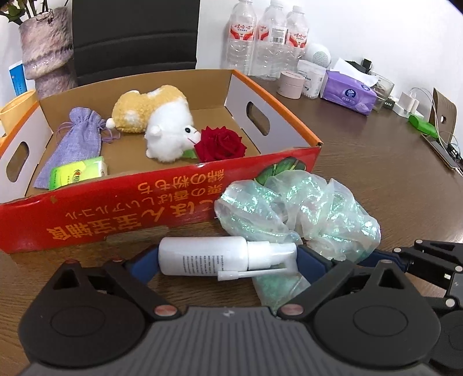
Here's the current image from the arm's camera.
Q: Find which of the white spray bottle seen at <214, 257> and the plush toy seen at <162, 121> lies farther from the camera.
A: The plush toy.
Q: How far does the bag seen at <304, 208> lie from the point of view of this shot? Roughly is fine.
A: Roughly 15 centimeters.
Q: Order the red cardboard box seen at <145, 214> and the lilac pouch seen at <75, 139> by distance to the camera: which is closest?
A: The red cardboard box.
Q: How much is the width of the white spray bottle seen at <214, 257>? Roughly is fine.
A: Roughly 3 centimeters.
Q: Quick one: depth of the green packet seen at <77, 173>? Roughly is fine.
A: Roughly 18 centimeters.
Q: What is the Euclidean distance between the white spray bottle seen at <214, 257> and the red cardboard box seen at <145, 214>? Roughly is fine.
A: Roughly 7 centimeters.
